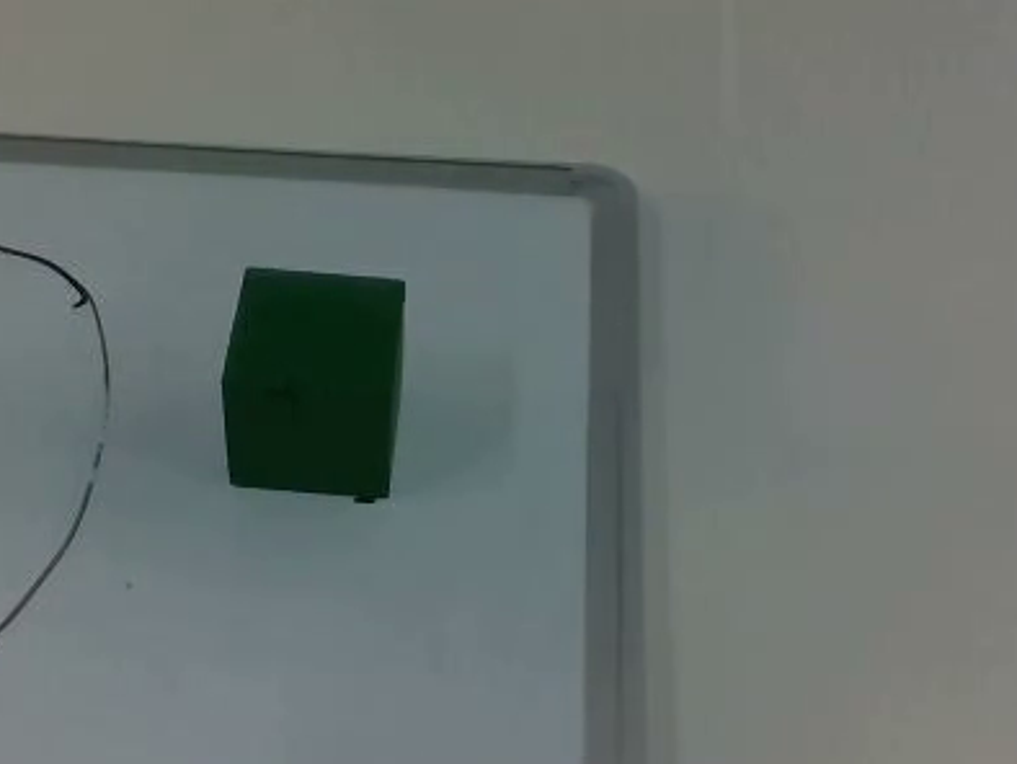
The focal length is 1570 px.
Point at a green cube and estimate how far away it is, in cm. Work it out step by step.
Position in the image: (318, 380)
Edges: (302, 492), (321, 271)
Apparent size = sqrt((321 - 302)^2 + (492 - 271)^2) = 222 px
Physical size ≈ 6.8 cm
Depth = focal length * physical size / apparent size = 1570 * 6.8 / 222 = 48.1 cm
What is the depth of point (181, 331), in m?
0.536
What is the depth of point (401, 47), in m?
0.653
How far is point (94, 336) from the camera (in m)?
0.534
